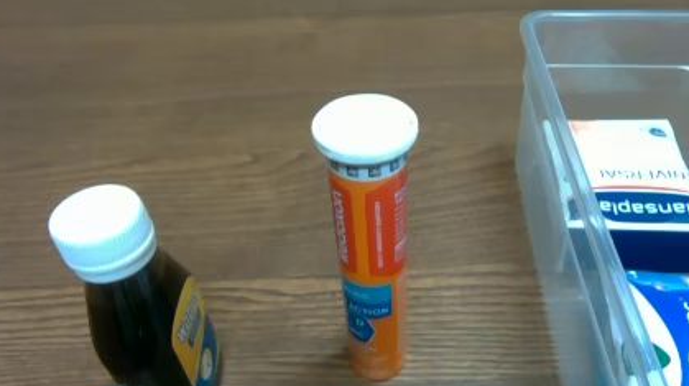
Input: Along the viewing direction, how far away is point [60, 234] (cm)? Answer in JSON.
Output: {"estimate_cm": 18.0}
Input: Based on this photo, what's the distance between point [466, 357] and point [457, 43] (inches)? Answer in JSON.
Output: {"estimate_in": 13.9}
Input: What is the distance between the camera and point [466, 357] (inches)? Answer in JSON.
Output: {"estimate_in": 10.0}
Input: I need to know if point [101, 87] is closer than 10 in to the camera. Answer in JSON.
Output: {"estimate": false}
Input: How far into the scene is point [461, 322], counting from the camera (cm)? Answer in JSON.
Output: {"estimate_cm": 27.0}
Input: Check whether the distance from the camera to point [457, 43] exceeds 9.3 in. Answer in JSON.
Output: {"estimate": true}
